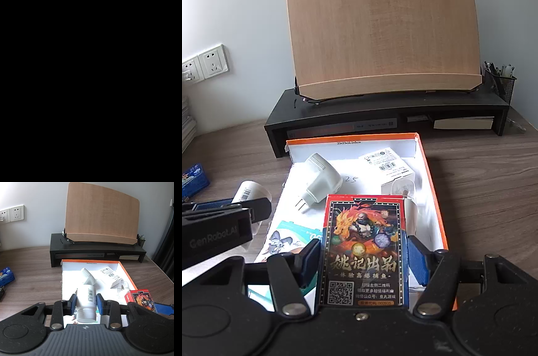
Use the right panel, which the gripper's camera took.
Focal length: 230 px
What's the z-distance of the card box at (364, 250) from the camera (cm)? Round it. Leave out the unit. -> 13
Tell me the distance from the camera to the point at (327, 68). Use cm. Round it. Leave out the unit. -> 42
Depth estimate for the desk at (499, 193), please. Use cm. Round it. Leave out the unit. -> 32
How much extra distance from the camera does the white plug at (321, 183) have compared with the point at (499, 290) (cm)? Round it. Leave out the unit. -> 26
Estimate how far from the lens the white carton at (387, 163) is. Use cm. Round it. Leave out the unit. -> 35
What's the depth of the point at (278, 104) in this frame (cm)? Round it. Leave out the unit. -> 47
